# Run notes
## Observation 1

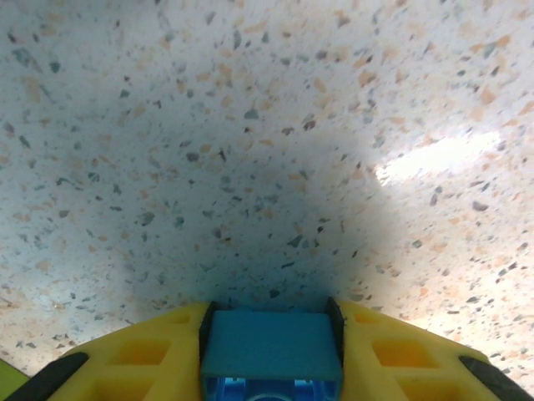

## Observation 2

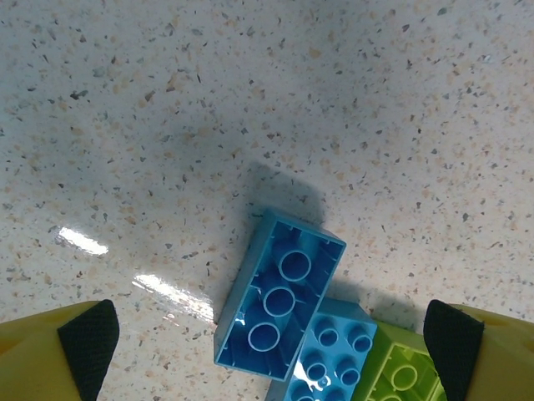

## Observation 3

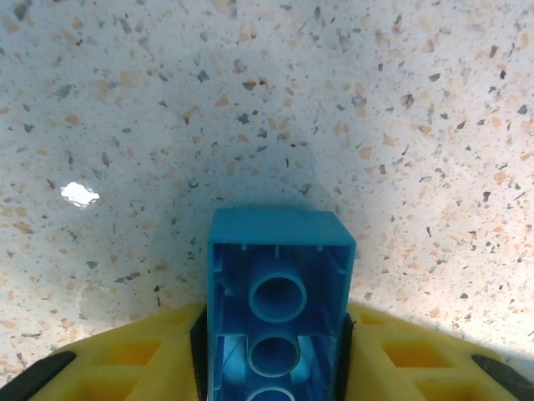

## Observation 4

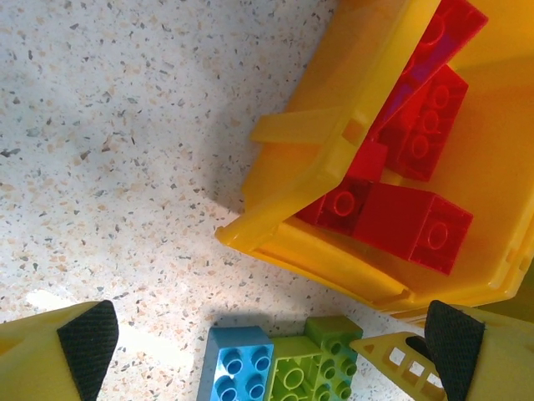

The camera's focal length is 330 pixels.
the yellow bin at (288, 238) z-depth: 139 millimetres.
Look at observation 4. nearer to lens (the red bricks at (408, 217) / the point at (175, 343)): The red bricks at (408, 217).
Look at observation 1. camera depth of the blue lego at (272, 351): 76 millimetres.
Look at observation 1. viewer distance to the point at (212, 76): 66 millimetres.
